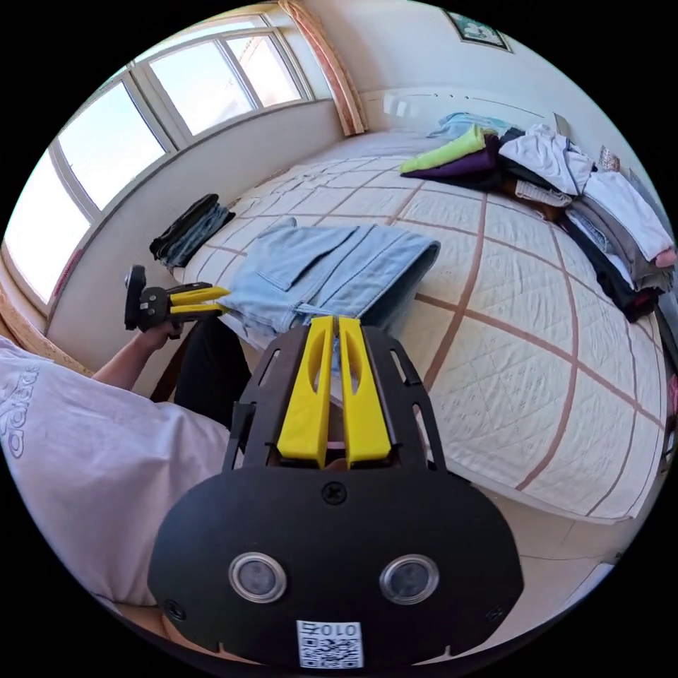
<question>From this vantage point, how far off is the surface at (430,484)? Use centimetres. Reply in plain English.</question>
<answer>Looking through the camera, the surface at (430,484) is about 4.6 centimetres away.</answer>
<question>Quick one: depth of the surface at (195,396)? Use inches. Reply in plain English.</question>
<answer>From the viewpoint of this photo, the surface at (195,396) is 16.6 inches away.</answer>
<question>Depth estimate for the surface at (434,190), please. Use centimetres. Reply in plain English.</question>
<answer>The distance from the camera to the surface at (434,190) is 41.4 centimetres.</answer>
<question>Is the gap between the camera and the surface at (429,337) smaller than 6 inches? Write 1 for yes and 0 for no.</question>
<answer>0</answer>
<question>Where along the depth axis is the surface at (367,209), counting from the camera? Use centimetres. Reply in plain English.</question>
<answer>In this image, the depth of the surface at (367,209) is roughly 42.4 centimetres.</answer>
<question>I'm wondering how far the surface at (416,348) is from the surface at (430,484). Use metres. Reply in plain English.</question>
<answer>A straight line from the surface at (430,484) to the surface at (416,348) would be 0.211 metres long.</answer>
